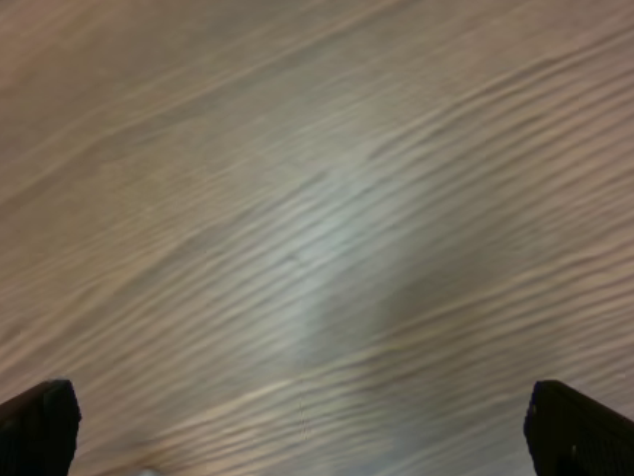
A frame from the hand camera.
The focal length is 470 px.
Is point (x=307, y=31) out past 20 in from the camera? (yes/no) No
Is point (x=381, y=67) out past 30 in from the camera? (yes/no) No
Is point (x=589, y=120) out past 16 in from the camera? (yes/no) No
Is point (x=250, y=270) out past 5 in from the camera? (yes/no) Yes
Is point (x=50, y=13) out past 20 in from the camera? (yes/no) No
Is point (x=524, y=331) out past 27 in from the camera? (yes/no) No
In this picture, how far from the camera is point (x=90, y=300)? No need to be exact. 14 in
